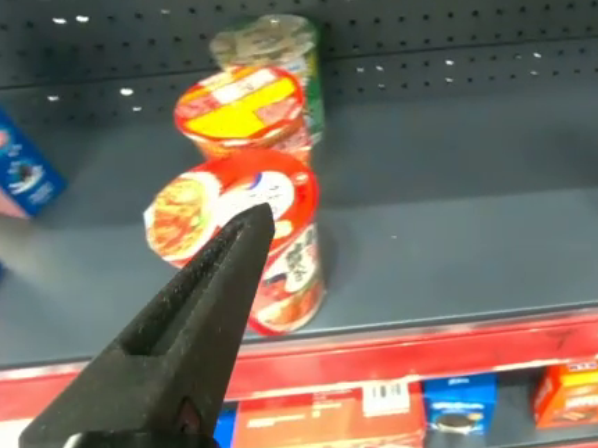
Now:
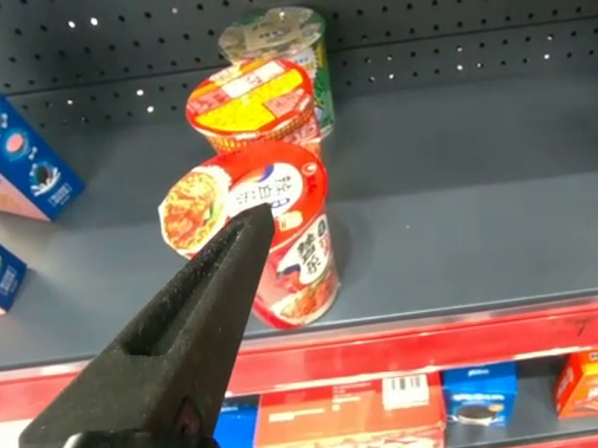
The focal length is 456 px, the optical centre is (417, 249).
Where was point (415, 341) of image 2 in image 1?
[398, 351]
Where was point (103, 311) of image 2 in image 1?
[83, 313]
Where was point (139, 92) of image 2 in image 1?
[125, 92]
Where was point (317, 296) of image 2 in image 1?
[302, 304]
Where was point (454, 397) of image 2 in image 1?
[434, 405]
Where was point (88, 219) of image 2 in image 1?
[69, 219]
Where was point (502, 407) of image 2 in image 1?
[481, 416]
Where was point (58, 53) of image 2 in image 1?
[44, 50]
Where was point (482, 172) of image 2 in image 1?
[468, 185]
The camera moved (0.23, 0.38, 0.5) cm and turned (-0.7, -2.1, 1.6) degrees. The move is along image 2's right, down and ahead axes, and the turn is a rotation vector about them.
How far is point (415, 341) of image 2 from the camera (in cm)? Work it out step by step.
Match in image 1: (398, 351)
Lens distortion: small
Corrected for the turn = (398, 351) rotated by (0.7, 2.1, -1.6) degrees = (418, 345)
Parallax in y = 345 - 341 = 4 px, too small to triangulate
Depth: about 33.6 cm
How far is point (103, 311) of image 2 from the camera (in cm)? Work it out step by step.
Match in image 1: (83, 313)
Lens distortion: too large to triangulate
Depth: about 35.3 cm
